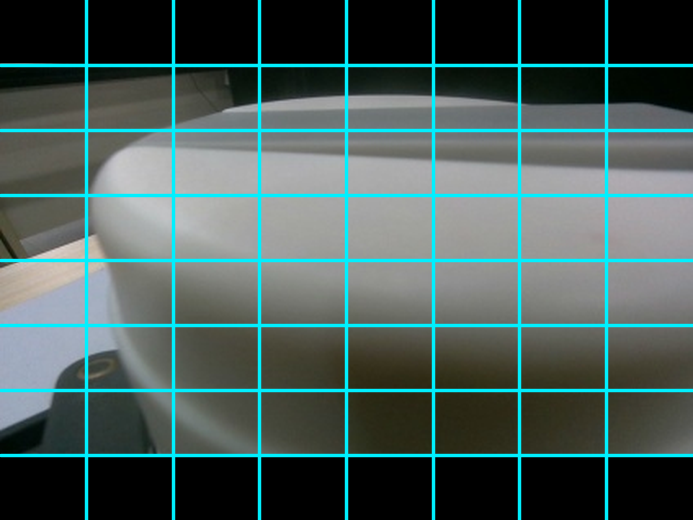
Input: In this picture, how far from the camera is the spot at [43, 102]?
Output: 101.1 cm
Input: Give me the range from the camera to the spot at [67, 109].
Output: 105.9 cm
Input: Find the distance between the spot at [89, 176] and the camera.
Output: 116.3 cm
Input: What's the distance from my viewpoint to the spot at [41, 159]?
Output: 105.4 cm
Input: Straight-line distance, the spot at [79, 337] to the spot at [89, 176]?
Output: 123.7 cm
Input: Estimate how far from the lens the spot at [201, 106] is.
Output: 136.3 cm
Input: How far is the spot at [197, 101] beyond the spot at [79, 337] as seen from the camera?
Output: 115.0 cm
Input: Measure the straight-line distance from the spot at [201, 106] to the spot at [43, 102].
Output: 49.2 cm
